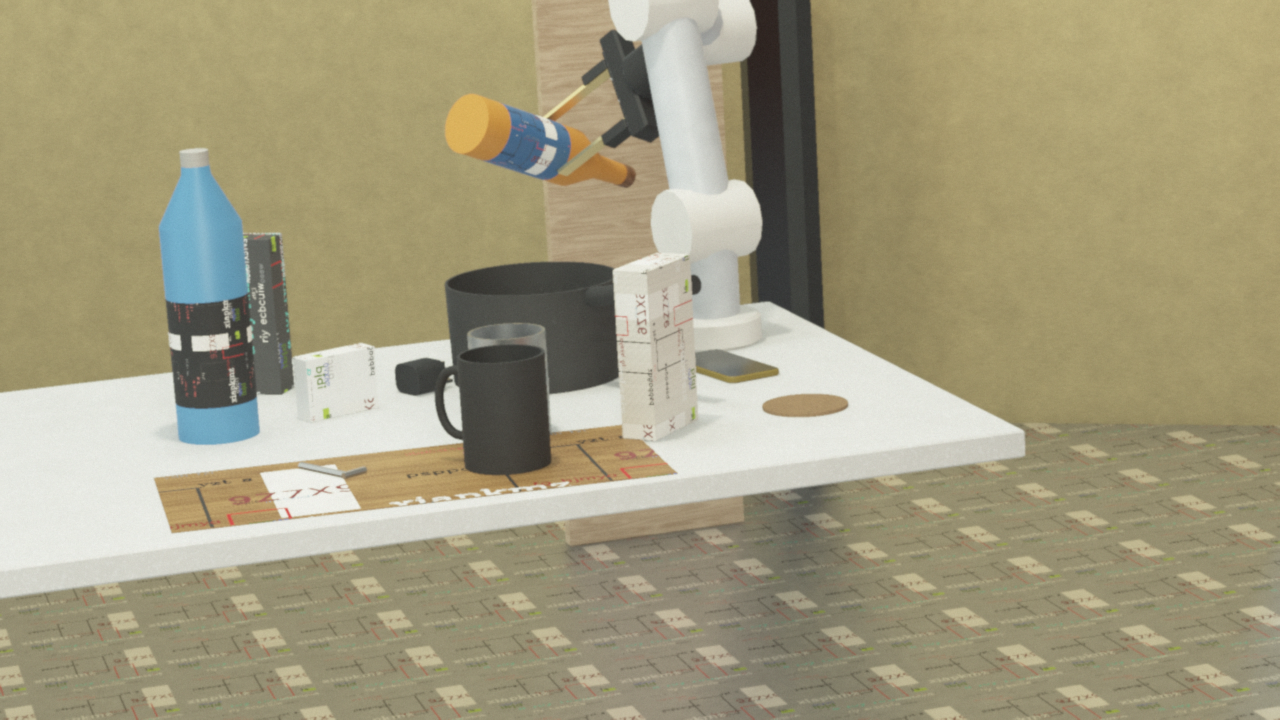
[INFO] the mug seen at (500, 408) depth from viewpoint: 2.86 m
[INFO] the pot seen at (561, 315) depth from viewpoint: 3.20 m
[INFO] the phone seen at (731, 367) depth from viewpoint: 3.26 m
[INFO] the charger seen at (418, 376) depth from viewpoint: 3.23 m
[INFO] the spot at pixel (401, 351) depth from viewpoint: 3.48 m
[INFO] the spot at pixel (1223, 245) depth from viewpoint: 6.15 m
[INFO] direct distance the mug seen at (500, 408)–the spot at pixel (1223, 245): 3.58 m
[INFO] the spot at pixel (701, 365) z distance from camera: 3.28 m
